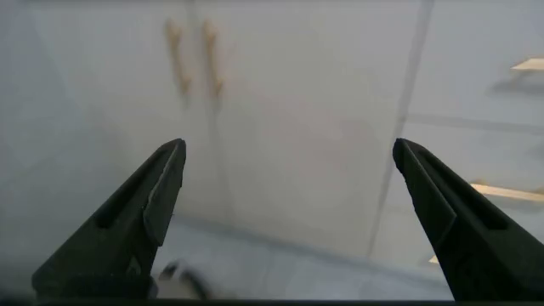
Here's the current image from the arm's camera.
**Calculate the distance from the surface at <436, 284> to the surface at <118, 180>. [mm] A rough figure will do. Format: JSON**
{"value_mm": 1103}

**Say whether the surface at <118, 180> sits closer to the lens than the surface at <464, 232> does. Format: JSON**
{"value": false}

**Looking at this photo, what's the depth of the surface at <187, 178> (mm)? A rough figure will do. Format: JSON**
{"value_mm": 912}

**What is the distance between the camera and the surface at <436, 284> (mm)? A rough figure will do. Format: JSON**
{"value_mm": 804}

